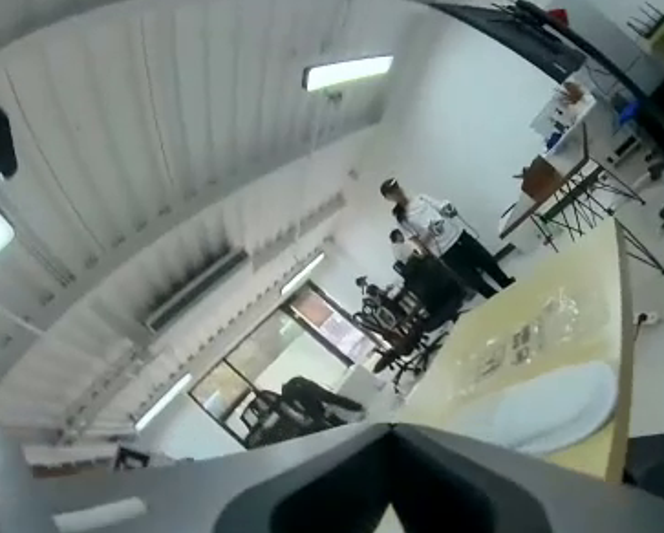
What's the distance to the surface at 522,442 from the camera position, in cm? 24
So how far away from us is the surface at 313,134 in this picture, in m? 3.07
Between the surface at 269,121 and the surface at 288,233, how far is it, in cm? 212
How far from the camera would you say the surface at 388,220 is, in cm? 447
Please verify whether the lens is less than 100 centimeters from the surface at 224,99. No
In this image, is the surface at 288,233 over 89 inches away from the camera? Yes
